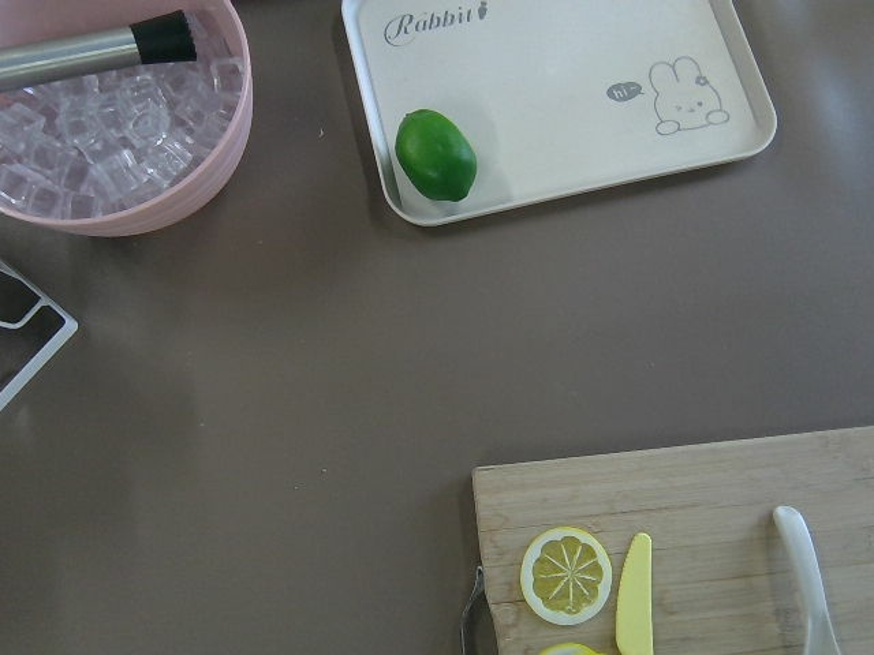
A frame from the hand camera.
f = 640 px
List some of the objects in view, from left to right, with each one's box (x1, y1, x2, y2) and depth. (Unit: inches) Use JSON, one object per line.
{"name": "pink bowl", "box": [0, 0, 253, 236], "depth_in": 16.5}
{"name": "metal muddler", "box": [0, 11, 197, 91], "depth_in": 16.0}
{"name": "clear ice cube", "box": [0, 102, 45, 154], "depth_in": 16.0}
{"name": "clear ice cube", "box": [0, 164, 33, 209], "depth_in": 15.7}
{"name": "clear ice cube", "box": [22, 134, 75, 179], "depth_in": 16.0}
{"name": "clear ice cube", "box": [26, 184, 61, 218], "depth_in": 15.7}
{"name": "clear ice cube", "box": [56, 151, 90, 192], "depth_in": 15.9}
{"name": "clear ice cube", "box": [57, 104, 101, 146], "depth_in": 16.2}
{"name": "clear ice cube", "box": [61, 192, 101, 220], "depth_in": 15.8}
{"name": "clear ice cube", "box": [90, 150, 147, 201], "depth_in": 15.8}
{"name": "clear ice cube", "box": [124, 102, 171, 147], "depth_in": 16.3}
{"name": "clear ice cube", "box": [141, 139, 193, 188], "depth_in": 15.9}
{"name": "clear ice cube", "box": [210, 57, 243, 94], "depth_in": 16.7}
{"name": "white rabbit tray", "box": [343, 0, 777, 225], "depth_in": 19.3}
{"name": "green lime", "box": [395, 109, 477, 202], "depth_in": 17.0}
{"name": "wooden cutting board", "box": [474, 427, 874, 655], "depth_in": 15.8}
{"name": "lemon slice", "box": [520, 527, 612, 625], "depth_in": 15.7}
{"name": "yellow knife", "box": [616, 532, 653, 655], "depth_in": 15.4}
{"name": "white plastic spoon", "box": [773, 506, 841, 655], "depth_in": 15.6}

